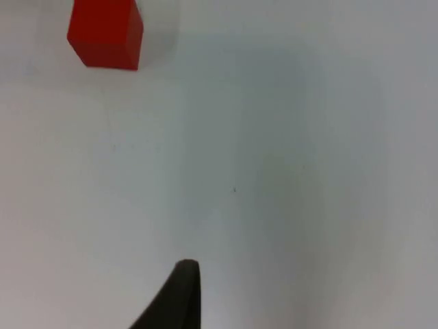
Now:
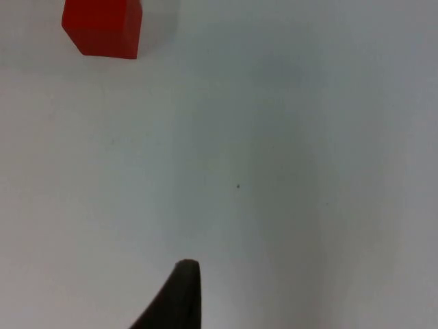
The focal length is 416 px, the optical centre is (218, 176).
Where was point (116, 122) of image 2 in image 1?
[118, 130]
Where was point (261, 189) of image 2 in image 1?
[258, 193]
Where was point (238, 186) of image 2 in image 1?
[235, 191]
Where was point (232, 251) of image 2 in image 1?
[230, 253]
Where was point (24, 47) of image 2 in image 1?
[30, 60]
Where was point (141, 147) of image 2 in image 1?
[142, 153]
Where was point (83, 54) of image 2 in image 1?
[87, 66]
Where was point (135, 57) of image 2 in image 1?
[136, 68]
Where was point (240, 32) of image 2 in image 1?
[236, 45]
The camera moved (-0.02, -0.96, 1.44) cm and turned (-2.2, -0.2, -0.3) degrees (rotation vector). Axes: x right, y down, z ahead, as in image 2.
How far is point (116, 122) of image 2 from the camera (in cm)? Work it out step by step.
In image 1: (118, 130)
Lens distortion: small
With the camera's turn undone = (118, 130) rotated by (2.2, 0.2, 0.3) degrees = (119, 113)
Disparity in y = 113 − 122 = -9 px, too small to triangulate
Depth ≈ 35.9 cm
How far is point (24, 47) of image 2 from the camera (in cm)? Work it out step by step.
In image 1: (30, 60)
Lens distortion: small
With the camera's turn undone = (30, 60) rotated by (2.2, 0.2, 0.3) degrees = (30, 42)
Disparity in x = 30 − 24 = 6 px, too small to triangulate
Depth ≈ 37.5 cm
